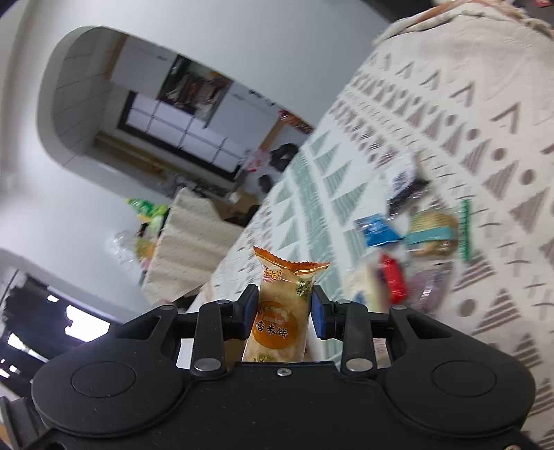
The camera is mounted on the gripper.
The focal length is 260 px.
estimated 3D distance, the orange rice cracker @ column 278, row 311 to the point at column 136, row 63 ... 3.144 m
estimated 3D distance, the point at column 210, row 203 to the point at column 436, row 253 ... 1.134 m
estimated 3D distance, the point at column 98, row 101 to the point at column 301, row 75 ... 2.714 m
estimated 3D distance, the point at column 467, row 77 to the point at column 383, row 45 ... 0.310 m
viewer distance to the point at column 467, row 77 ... 0.229 m
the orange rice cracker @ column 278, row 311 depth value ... 0.123 m
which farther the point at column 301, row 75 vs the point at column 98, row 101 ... The point at column 98, row 101
